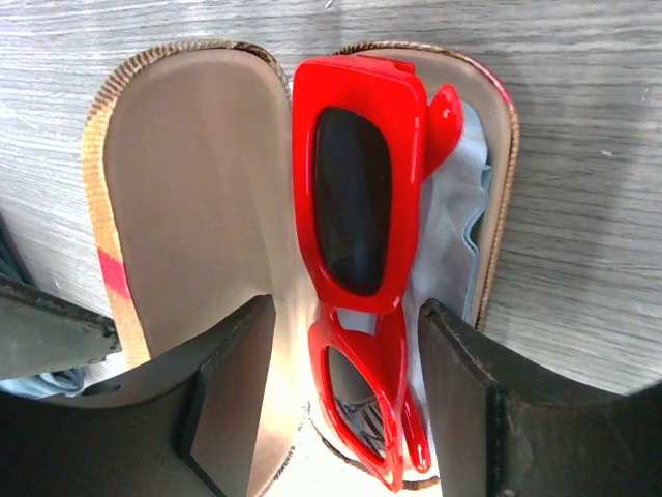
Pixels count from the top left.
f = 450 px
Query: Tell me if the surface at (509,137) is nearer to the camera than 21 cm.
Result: yes
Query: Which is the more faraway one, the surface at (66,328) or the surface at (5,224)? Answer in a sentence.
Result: The more distant is the surface at (5,224).
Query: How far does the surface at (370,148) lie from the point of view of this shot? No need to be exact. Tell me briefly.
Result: About 10 cm.
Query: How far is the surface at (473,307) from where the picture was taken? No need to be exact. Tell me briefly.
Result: Depth: 12 cm.
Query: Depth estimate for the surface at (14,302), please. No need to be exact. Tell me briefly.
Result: Roughly 13 cm.
